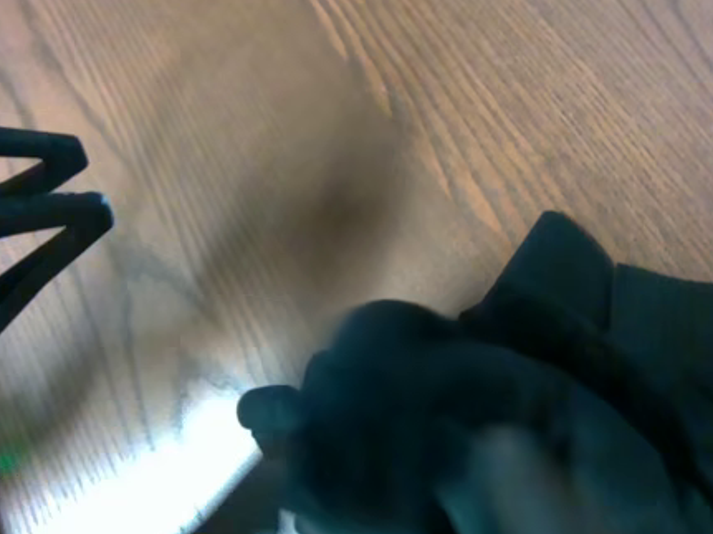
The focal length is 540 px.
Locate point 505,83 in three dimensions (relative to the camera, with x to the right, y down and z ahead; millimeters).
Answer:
(111, -136, 392)

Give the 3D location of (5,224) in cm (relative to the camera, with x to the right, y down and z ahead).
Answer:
(-10.8, -1.3, 17.1)

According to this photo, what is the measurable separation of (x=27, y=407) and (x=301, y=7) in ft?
1.179

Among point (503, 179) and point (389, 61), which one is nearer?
point (503, 179)

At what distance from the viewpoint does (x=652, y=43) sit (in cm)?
38.3

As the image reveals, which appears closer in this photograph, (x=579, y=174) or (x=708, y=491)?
(x=708, y=491)

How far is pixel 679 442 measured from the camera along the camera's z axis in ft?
0.965

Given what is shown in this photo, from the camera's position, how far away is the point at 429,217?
1.225 feet

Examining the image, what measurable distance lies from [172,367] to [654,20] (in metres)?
0.430

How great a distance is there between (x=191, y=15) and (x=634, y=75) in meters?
0.349

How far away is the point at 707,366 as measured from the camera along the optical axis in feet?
0.983

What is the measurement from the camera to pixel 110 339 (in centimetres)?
38.3

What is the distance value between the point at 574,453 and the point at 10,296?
0.868ft

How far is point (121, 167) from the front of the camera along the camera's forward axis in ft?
1.368

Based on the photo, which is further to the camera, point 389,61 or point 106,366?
point 389,61

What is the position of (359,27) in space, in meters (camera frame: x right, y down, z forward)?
(0.003, -0.188, 0.421)

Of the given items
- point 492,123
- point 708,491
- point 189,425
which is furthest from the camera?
point 492,123

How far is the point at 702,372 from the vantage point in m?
0.298

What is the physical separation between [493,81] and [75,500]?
1.340 feet

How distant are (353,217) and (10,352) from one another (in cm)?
26.1

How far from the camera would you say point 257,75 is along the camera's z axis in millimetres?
422

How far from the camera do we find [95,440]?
0.366 meters

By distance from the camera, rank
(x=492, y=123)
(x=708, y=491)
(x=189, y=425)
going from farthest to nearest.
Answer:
1. (x=492, y=123)
2. (x=189, y=425)
3. (x=708, y=491)
